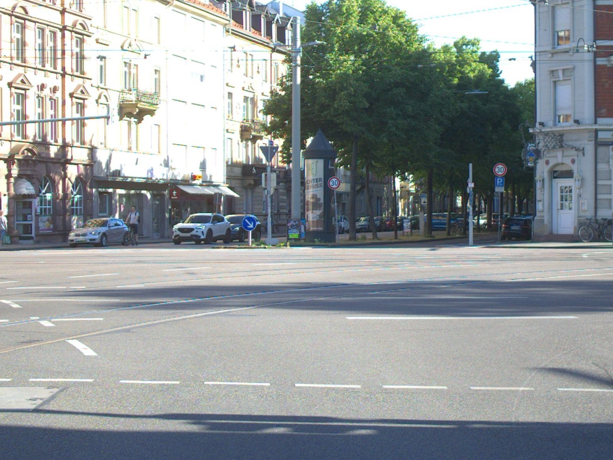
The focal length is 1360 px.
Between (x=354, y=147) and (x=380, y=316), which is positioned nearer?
(x=380, y=316)

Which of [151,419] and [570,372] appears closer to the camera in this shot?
[151,419]

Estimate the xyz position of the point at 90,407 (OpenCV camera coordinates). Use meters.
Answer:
(-1.51, 1.23, 9.57)

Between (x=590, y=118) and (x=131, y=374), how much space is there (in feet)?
160

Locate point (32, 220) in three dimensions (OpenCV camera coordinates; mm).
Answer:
(-13987, -513, 69520)

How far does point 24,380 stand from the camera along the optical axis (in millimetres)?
10956

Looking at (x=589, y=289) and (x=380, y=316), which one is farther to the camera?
(x=589, y=289)

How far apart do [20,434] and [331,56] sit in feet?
200

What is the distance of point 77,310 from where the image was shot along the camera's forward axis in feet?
58.8

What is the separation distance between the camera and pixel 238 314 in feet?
56.9

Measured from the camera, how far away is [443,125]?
251ft

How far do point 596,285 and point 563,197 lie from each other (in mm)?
36601

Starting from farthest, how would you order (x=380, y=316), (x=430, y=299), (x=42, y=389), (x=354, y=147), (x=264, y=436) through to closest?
1. (x=354, y=147)
2. (x=430, y=299)
3. (x=380, y=316)
4. (x=42, y=389)
5. (x=264, y=436)

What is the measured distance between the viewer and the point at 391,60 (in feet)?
229

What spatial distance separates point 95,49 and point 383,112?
16677 mm

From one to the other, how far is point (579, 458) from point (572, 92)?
52.4m

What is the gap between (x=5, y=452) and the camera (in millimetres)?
7944

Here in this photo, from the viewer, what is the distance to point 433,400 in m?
10.4

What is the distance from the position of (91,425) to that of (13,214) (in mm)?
57078

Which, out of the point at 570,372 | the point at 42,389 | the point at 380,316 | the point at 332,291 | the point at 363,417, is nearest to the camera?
the point at 363,417

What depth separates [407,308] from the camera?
60.6ft

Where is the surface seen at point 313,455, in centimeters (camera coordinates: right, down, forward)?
(4, 132, 807)

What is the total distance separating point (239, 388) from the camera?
10819mm
